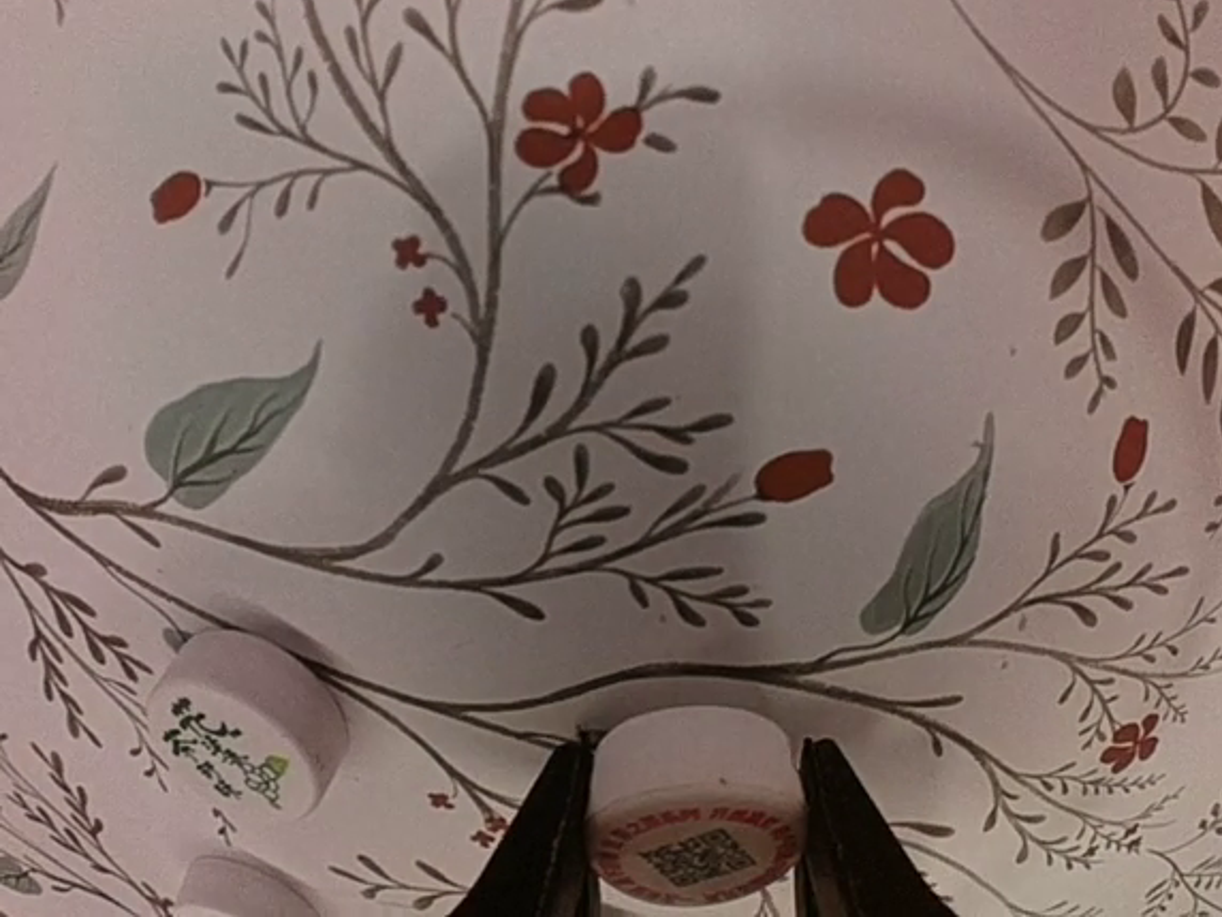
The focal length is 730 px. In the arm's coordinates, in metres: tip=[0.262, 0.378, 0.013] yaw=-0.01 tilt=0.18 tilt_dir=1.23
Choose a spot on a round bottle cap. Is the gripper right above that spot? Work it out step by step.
Round bottle cap: pixel (248, 725)
Going straight down, the gripper lands at: (696, 773)
Offset right in the picture ≈ -0.062 m
Offset up in the picture ≈ 0.012 m
Picture right, in the arm's axes = (cos(yaw), sin(yaw)) = (cos(-0.01), sin(-0.01)) = (1.000, -0.010)
Picture up, in the arm's axes = (-sin(yaw), cos(yaw)) = (0.010, 1.000)
Move = offset right × picture right + offset up × picture up = -0.062 × (1.000, -0.010) + 0.012 × (0.010, 1.000) = (-0.062, 0.013) m
Target = tip + move = (0.262, 0.378) + (-0.062, 0.013) = (0.200, 0.391) m
Length of the move = √((-0.062)² + 0.013²) = 0.063 m
Lined up (within 0.02 m)? 0.063 ≥ 0.02, so no
